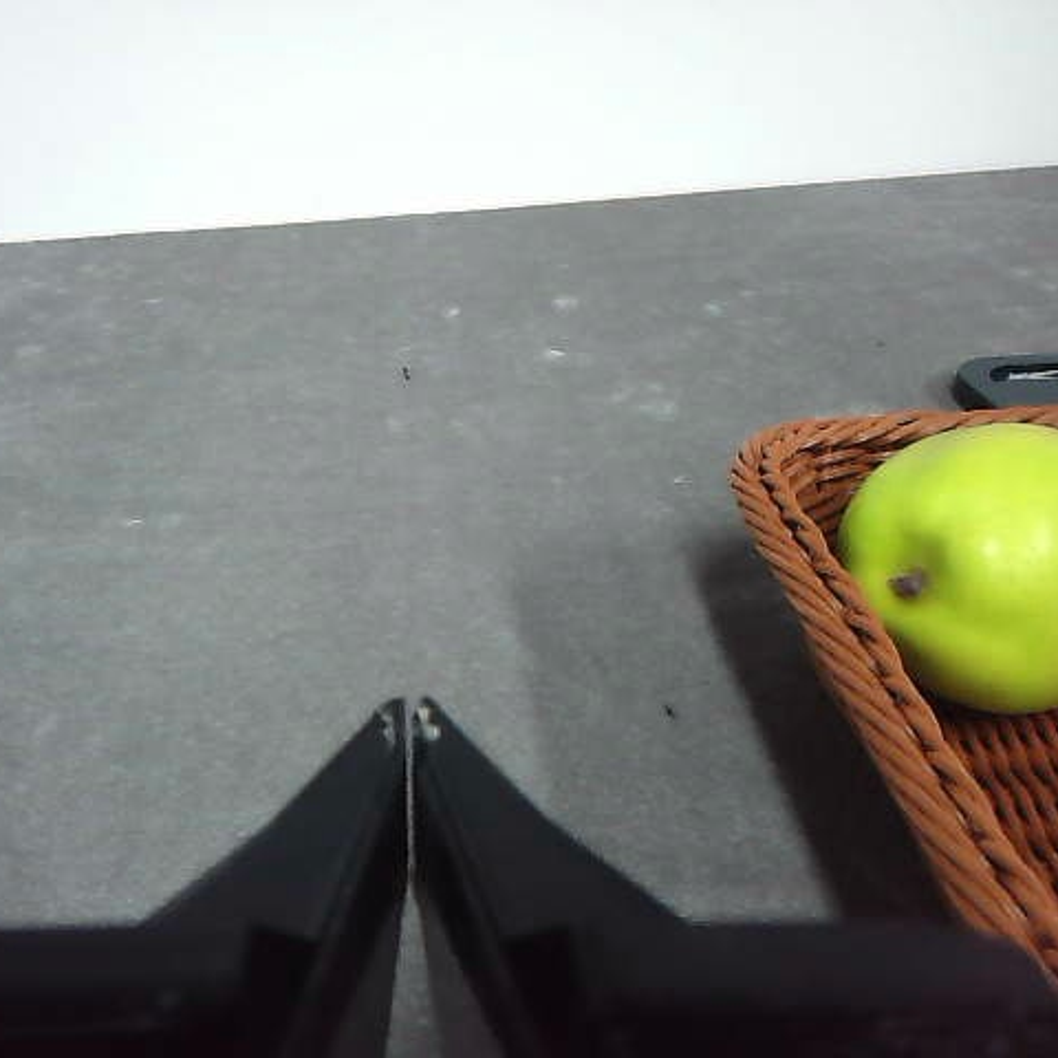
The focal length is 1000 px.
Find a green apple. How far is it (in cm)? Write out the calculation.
Location: (968, 538)
Edge pixels: (967, 428), (967, 704)
Apparent size = 704 - 428 = 276 px
Actual size ≈ 6.9 cm
Distance from the camera = focal length × actual size / apparent size = 1000 × 6.9 / 276 = 25.0 cm
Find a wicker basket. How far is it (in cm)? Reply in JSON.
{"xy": [1021, 805], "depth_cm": 24.2}
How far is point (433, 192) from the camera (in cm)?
73.4
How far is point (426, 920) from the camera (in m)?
0.119
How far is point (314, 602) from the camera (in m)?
0.352
